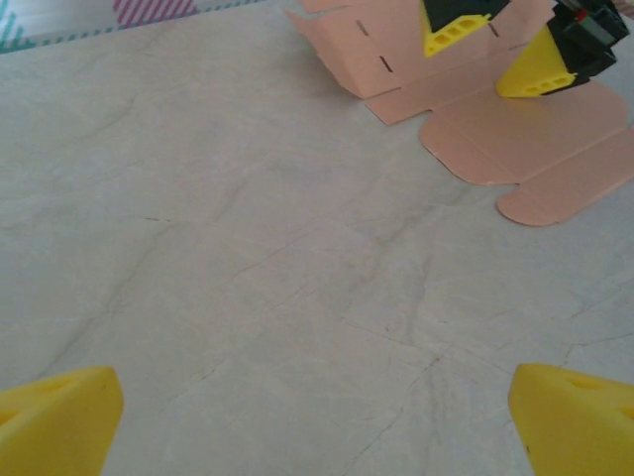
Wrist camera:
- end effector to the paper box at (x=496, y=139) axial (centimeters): 26.3
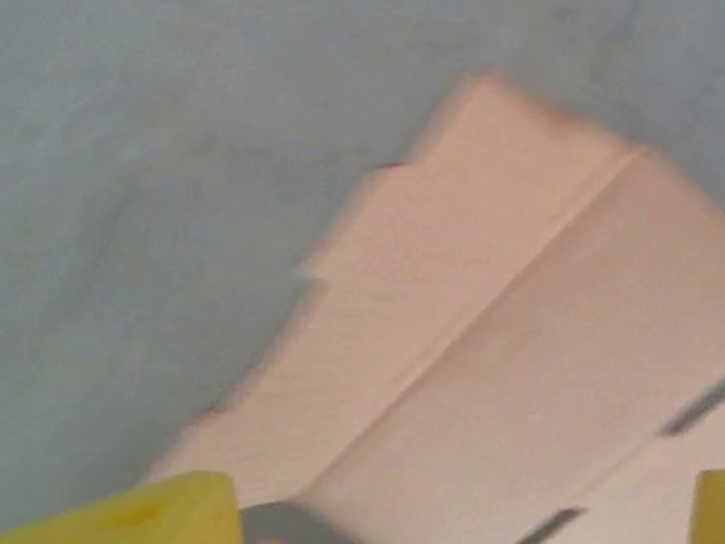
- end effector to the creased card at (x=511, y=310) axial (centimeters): 4.6
